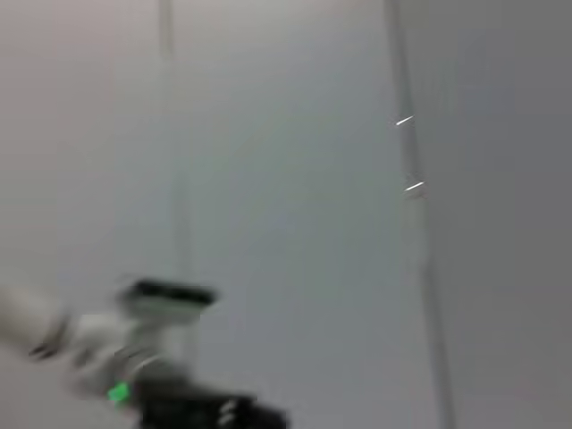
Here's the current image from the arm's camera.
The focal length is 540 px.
Tell me how far into the scene pixel (x=243, y=189) sits, measured from the camera. Tell me briefly.
87.5 centimeters or so.
Tell me how far into the scene pixel (x=199, y=75) sits, measured from the camera. Tell me briefly.
87.5 centimeters or so.
Tell me how far into the scene pixel (x=340, y=189) sits, measured from the camera. Tell me briefly.
93.2 centimeters or so.
Tell me how far into the scene pixel (x=363, y=52) sits, measured from the camera. Tell me briefly.
97.3 centimeters or so.
Tell me how far into the scene pixel (x=401, y=272) sits, measured from the camera. Tell me briefly.
94.2 centimeters or so.
